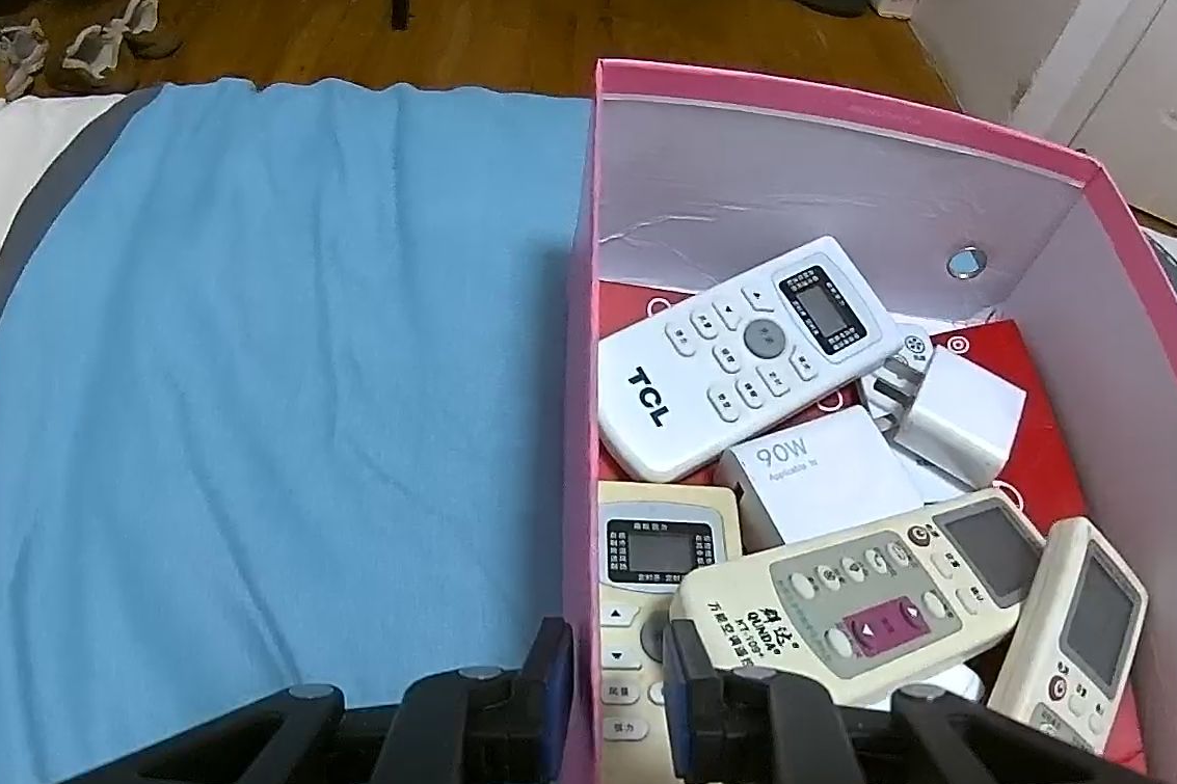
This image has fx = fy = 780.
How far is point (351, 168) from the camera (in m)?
0.343
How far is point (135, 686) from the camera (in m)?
0.217
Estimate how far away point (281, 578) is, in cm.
24.5
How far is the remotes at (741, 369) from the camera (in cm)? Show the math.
Real span ≈ 5.7 cm
Edges: (699, 294), (773, 427)
Span in pixels = √((773 − 699)² + (427 − 294)²) = 152 px
Distance from the camera = focal length × real span / span in pixels = 780 × 5.7 / 152 = 29.2 cm
